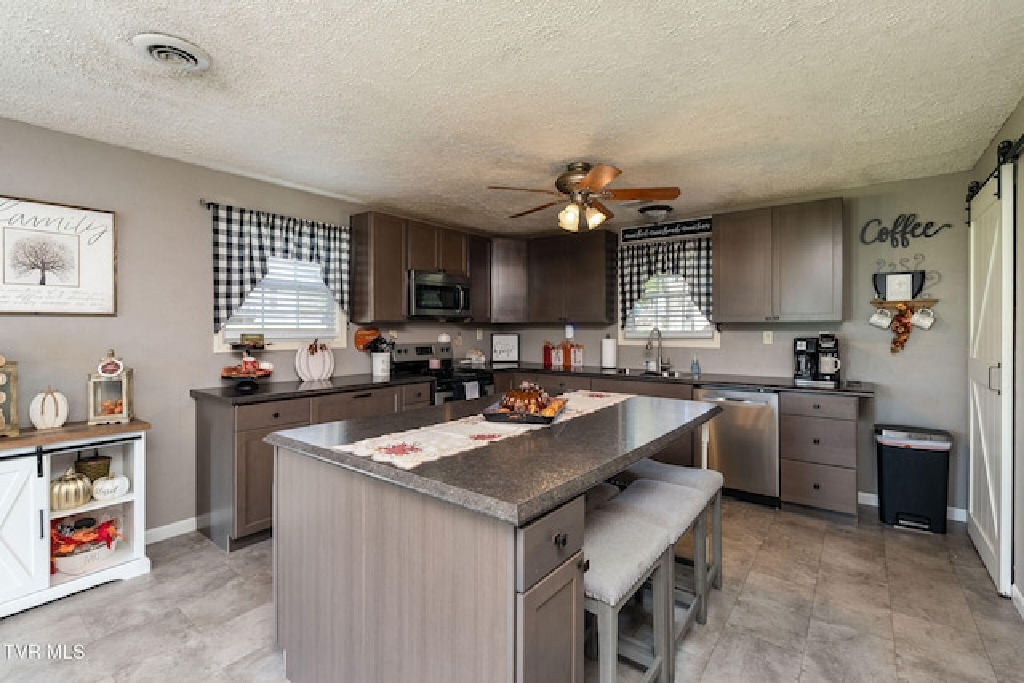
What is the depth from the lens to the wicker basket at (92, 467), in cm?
253.9
